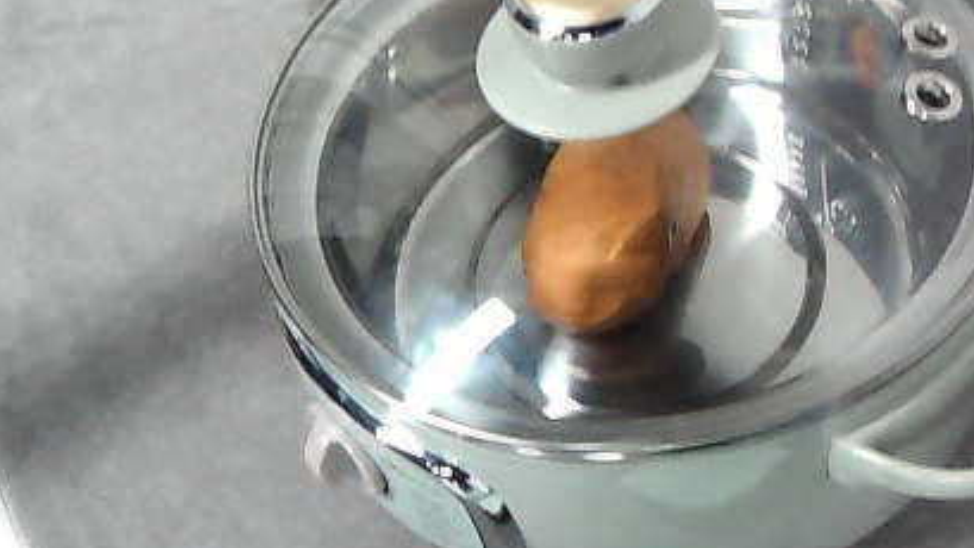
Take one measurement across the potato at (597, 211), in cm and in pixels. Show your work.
Real size ≈ 6.0 cm
Edges: (541, 192), (691, 245)
Size in the image = sqrt((691 - 541)^2 + (245 - 192)^2) = 159 px
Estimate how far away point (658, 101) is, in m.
0.301
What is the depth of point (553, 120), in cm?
30.7
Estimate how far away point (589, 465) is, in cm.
29.0
